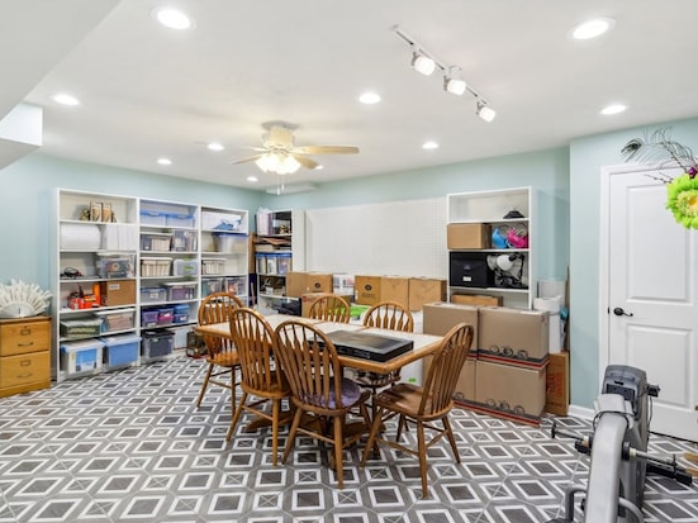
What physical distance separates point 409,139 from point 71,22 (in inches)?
106

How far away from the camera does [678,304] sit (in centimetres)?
303

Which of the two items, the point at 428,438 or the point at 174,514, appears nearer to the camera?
the point at 174,514

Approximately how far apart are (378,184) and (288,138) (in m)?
2.29

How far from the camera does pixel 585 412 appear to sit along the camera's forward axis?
3.42 metres

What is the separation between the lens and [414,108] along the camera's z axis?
9.28 feet

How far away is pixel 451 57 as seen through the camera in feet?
6.89

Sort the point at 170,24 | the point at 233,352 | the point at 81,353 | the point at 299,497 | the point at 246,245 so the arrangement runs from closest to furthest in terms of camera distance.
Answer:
the point at 170,24, the point at 299,497, the point at 233,352, the point at 81,353, the point at 246,245

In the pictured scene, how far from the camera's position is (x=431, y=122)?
312cm

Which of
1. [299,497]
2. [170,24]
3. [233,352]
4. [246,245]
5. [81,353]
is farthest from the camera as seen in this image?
[246,245]

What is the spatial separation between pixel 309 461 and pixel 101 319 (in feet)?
10.6

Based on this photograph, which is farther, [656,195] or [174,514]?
[656,195]

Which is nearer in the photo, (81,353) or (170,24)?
(170,24)

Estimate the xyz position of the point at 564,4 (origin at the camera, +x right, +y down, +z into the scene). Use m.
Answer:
(0.90, -1.08, 1.65)

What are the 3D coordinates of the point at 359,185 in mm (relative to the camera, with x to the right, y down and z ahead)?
(134, -1044, 5357)

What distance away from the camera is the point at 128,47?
1954mm

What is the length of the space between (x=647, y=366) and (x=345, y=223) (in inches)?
141

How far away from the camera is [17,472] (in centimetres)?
237

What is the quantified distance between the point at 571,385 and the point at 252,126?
3.55 meters

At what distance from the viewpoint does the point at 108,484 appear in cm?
227

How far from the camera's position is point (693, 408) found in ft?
9.87

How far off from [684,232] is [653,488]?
1.82 meters

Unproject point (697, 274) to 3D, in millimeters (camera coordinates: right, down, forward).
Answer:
(2584, 94, 2952)
